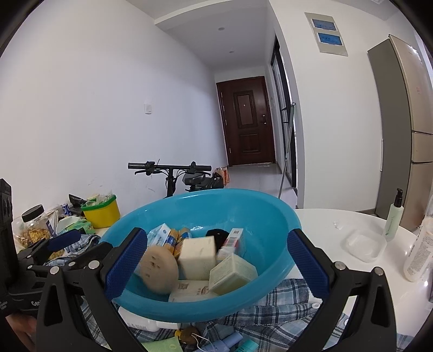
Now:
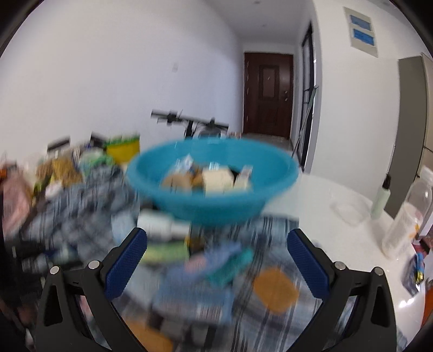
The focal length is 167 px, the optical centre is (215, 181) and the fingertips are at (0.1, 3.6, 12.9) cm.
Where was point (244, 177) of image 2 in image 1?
[230, 249]
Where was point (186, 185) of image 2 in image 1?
[166, 259]
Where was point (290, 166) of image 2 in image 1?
[289, 218]
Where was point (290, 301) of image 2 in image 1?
out of view
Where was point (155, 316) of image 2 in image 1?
out of view
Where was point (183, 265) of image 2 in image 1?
out of view
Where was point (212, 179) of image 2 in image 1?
[190, 253]
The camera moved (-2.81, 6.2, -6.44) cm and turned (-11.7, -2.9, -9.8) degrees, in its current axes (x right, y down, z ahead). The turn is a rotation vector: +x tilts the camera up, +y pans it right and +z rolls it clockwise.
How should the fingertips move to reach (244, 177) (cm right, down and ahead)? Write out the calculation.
Same point in image 1: (230, 249)
Lens distortion: small
Corrected for the turn = (230, 249) rotated by (11.7, 2.9, 9.8) degrees = (229, 214)
Parallax in y = 214 - 177 = 37 px
Pixels from centre = 214 - 181 = 33 px
Depth = (focal length * move down - pixels from centre * move ahead) / parallax = (167 * 6.2 - 33 * (-6.44)) / 37 = (1035.4 - (-212.52)) / 37 = 1247.92 / 37 = 33.7 cm
Right of the camera = (x - centre x) * depth / focal length = (244 - 215) * 33.7 / 167 = 5.9 cm
Down from the camera = (y - centre y) * depth / focal length = (177 - 181) * 33.7 / 167 = -0.8 cm
Offset = (right, down, depth) - fingertips = (5.9, -0.8, 33.7) - (0.1, 3.6, 12.9) = (5.8, -4.4, 20.8) cm
Between the fingers? no
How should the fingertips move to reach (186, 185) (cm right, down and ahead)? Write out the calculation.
Same point in image 1: (166, 259)
Lens distortion: too large to triangulate
Depth ~ 31.3 cm
Right of the camera ~ -5.5 cm
Down from the camera ~ 0.9 cm
Offset = (right, down, depth) - fingertips = (-5.5, 0.9, 31.3) - (0.1, 3.6, 12.9) = (-5.6, -2.7, 18.4) cm
Between the fingers? no
